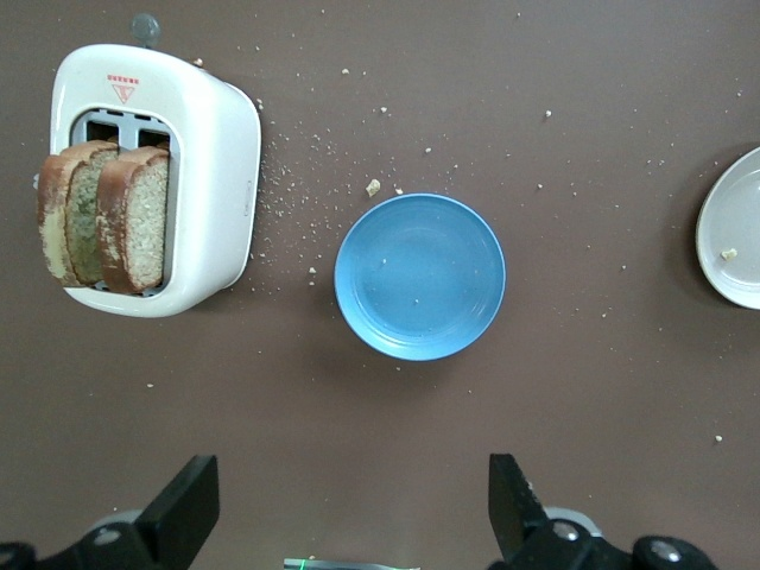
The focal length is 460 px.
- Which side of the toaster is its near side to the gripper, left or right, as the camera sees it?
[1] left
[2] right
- [2]
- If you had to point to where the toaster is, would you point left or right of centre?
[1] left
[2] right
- [1]
